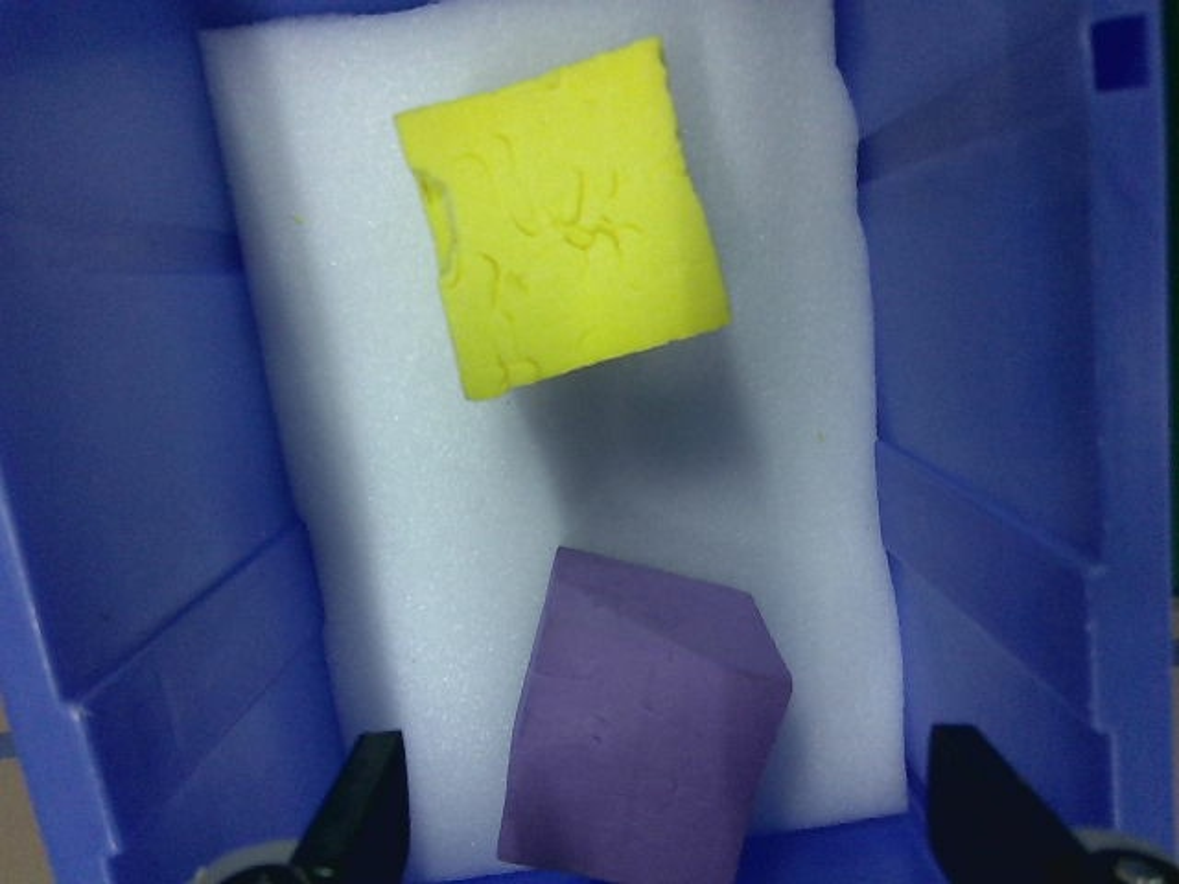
Would the yellow foam cube at pixel x=564, y=220 go between two walls 3 centimeters apart? (Y/N)
N
What's the camera depth reading for the yellow foam cube at pixel x=564, y=220? Round it.
17 centimeters
I need to know which is nearer the camera, the white foam liner or the purple foam cube at pixel x=636, y=732.
The purple foam cube
